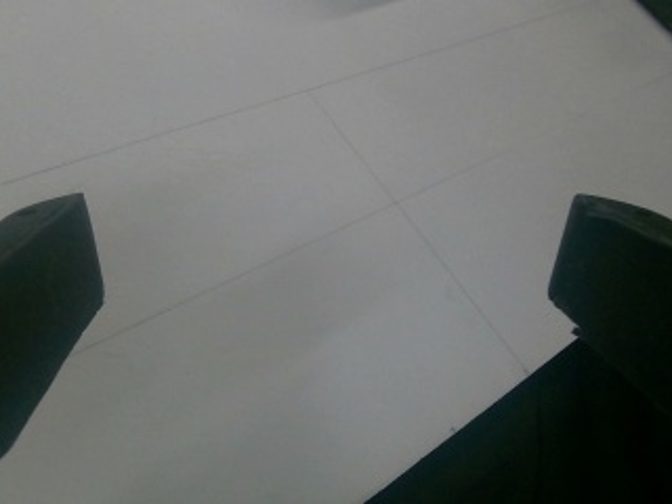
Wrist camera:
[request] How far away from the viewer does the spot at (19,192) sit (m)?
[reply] 0.200 meters
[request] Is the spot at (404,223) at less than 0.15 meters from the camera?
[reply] no
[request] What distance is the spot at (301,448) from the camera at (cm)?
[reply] 18.1 centimeters
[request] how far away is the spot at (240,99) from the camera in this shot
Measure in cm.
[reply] 26.3 centimeters
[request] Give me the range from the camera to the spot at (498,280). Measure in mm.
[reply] 248 millimeters
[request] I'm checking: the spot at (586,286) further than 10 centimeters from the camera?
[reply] no
